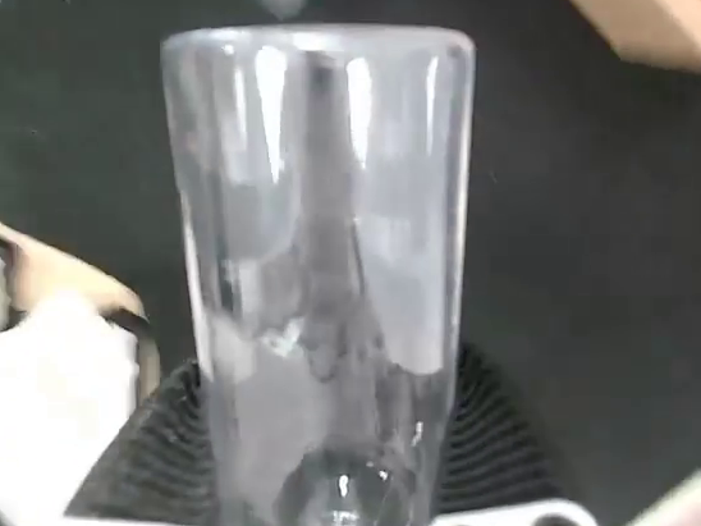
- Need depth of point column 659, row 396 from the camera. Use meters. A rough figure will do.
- Roughly 0.28 meters
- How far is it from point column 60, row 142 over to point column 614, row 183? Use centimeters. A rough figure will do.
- Roughly 21 centimeters
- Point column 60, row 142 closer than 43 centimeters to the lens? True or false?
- True
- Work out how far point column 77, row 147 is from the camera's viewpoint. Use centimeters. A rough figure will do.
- Roughly 21 centimeters
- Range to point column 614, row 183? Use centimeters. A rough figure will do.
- Roughly 23 centimeters
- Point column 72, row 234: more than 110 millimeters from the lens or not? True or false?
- True
